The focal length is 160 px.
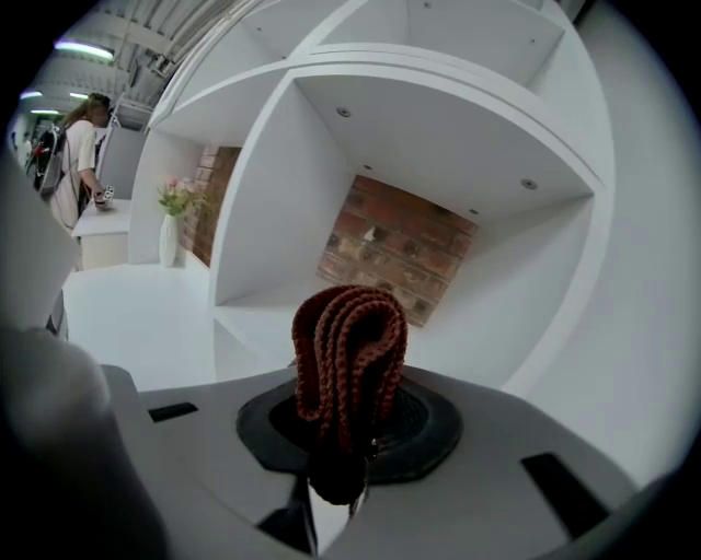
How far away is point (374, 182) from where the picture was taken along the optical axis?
0.367 meters

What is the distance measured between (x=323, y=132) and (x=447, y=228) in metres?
0.316

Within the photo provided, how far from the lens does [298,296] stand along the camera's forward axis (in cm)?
25.2

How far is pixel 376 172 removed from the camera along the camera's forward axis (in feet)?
0.819

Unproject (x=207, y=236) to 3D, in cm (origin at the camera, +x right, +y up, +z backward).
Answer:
(-62.8, 18.3, -57.6)

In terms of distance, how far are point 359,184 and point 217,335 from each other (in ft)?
1.360

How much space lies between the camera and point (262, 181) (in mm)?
130

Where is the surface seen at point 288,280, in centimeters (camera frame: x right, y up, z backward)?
(-10.3, -0.3, -26.2)

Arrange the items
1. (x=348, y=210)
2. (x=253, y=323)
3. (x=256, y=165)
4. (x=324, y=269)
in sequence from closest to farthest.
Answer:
(x=256, y=165) → (x=253, y=323) → (x=348, y=210) → (x=324, y=269)

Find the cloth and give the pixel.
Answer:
(347,348)

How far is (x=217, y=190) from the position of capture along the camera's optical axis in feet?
1.715

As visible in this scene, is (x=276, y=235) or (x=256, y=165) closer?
(x=256, y=165)

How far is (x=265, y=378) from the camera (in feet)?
0.237

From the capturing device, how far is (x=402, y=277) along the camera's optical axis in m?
0.389

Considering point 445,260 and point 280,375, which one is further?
point 445,260

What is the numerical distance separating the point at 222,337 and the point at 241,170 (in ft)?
0.616

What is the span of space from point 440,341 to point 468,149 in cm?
23.7

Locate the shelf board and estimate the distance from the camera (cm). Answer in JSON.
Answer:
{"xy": [261, 316], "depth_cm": 16.9}

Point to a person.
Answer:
(73, 148)

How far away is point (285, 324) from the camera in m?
0.180
